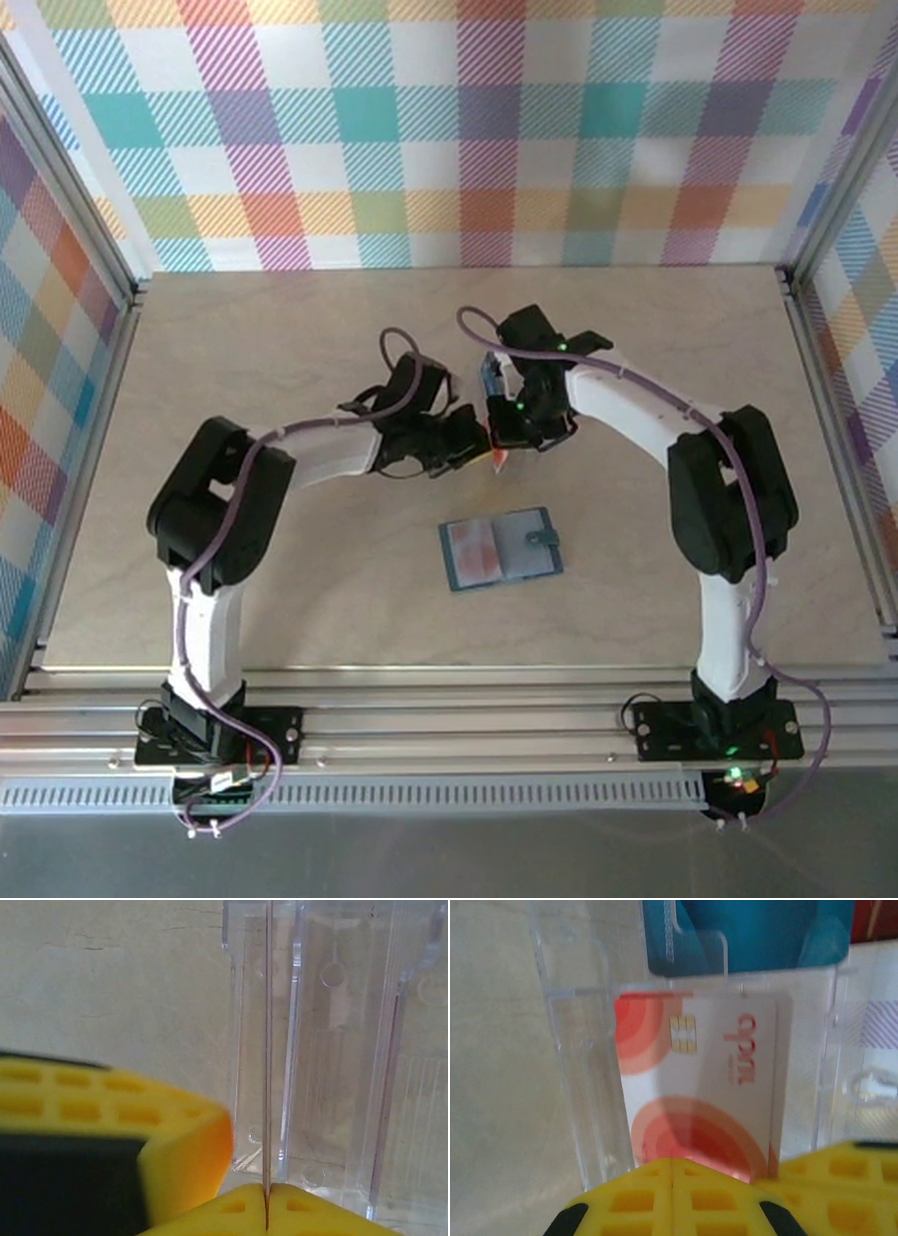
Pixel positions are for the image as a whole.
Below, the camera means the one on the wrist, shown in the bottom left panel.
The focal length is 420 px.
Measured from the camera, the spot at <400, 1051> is 13.3 centimeters away.
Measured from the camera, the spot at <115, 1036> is 17.2 centimeters away.
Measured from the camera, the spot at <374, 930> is 12.6 centimeters away.
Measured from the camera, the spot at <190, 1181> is 9.0 centimeters away.
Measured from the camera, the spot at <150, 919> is 15.3 centimeters away.
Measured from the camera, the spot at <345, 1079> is 14.2 centimeters away.
